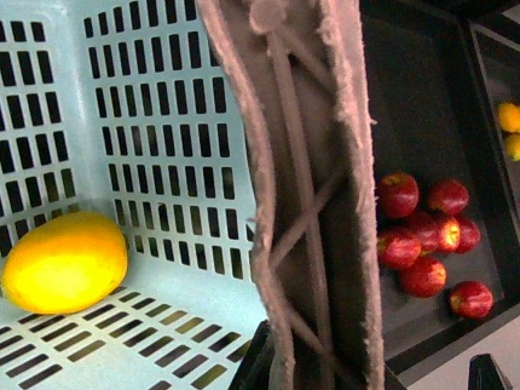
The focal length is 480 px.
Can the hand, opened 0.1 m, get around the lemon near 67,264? Yes
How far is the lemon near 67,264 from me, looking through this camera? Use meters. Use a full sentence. In this image, the depth of the lemon near 67,264 is roughly 0.287 m.
